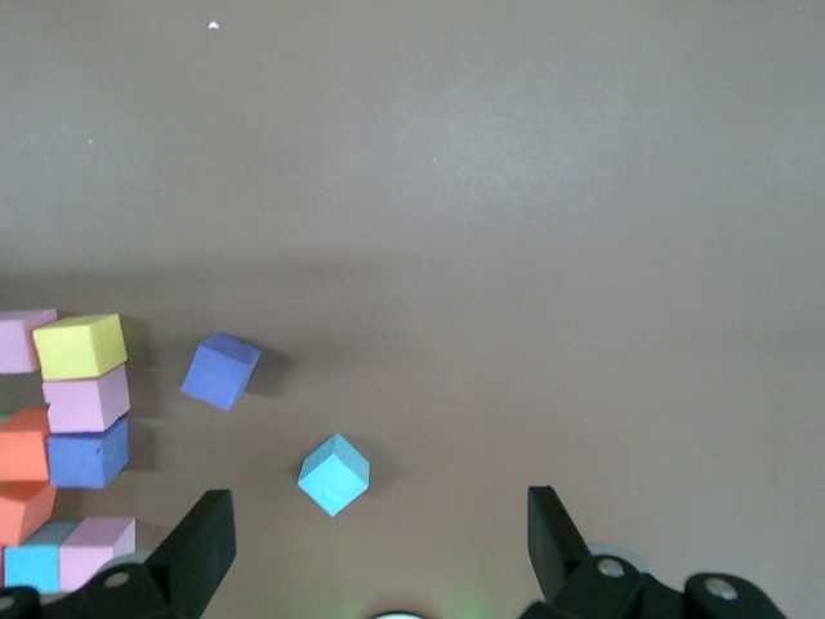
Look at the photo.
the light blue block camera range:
58.7 cm.
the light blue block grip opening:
8.0 cm.
